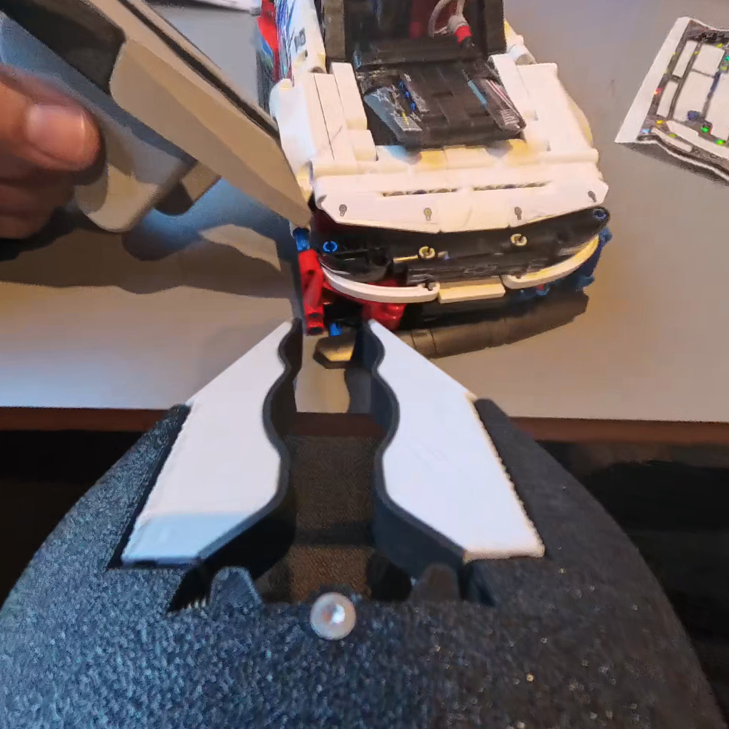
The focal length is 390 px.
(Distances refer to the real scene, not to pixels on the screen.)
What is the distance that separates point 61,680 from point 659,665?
7.6 cm

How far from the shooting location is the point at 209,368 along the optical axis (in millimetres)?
150

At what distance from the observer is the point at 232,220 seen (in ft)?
0.599

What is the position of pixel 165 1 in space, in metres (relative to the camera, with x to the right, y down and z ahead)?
(-0.138, -0.246, 0.257)

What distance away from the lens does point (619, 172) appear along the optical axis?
22.0 cm

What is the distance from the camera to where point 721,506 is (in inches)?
17.09

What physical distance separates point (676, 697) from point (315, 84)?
18.6 cm

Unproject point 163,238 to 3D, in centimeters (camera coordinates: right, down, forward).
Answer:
(-9.4, -5.8, 17.5)

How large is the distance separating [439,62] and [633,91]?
0.548ft

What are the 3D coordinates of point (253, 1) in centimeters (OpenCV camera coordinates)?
(-7.8, -24.6, 26.2)

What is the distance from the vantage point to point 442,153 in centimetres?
14.2

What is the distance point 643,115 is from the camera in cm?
23.8

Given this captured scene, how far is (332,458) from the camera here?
2.678 feet

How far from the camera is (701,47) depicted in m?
0.277

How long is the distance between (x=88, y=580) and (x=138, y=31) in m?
0.131

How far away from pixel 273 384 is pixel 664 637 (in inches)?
3.30

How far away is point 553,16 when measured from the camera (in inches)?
11.19
